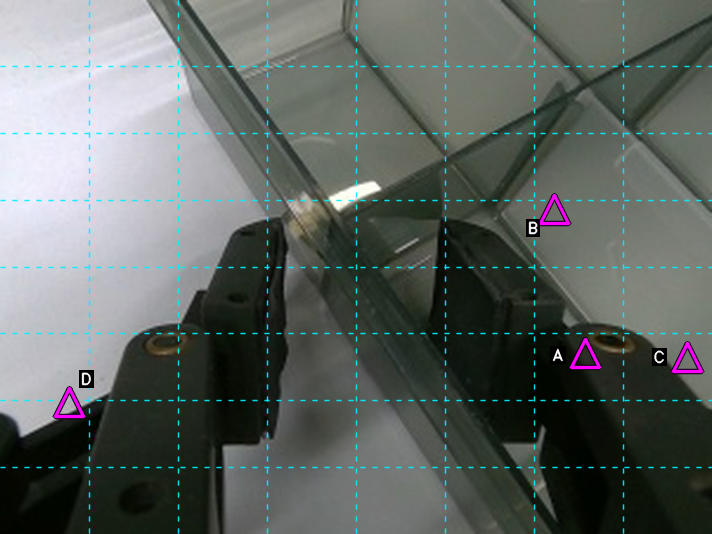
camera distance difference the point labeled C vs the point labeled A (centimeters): 3
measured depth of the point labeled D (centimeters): 10
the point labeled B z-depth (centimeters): 11
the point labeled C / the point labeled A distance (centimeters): 4
